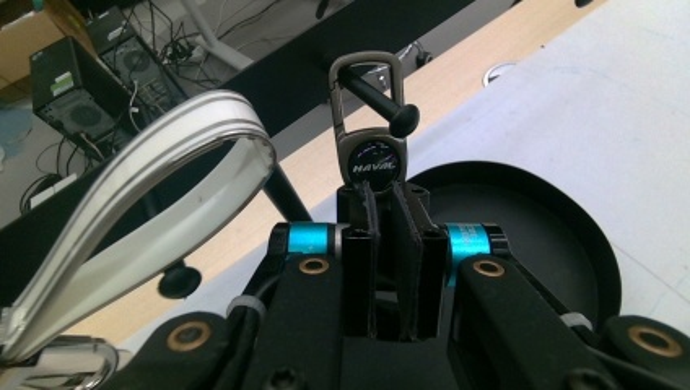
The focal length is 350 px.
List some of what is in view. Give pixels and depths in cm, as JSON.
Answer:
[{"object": "little black peg", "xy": [383, 101], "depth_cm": 7.7}, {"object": "key fob", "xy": [371, 158], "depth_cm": 9.7}]

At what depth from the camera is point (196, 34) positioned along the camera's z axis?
172.2 cm

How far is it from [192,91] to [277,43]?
438mm

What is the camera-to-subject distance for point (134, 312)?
1.000ft

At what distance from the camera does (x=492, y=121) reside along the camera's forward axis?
1.021ft

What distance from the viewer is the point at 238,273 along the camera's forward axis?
0.288 metres

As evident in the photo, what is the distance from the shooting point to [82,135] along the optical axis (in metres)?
1.191

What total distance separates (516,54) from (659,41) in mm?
117

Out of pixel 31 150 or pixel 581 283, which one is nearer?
pixel 581 283

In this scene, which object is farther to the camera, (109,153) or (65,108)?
(109,153)

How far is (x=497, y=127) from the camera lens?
1.007ft

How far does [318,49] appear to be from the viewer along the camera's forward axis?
107mm

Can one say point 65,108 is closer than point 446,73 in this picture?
No

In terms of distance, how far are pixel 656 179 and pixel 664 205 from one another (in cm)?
2.2

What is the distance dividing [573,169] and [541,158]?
0.024 m

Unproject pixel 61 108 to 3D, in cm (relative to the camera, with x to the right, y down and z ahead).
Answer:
(-89.7, -27.3, 110.9)

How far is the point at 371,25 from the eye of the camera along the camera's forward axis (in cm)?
11.2

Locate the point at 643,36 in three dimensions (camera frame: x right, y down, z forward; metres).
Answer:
(0.279, -0.146, 0.325)
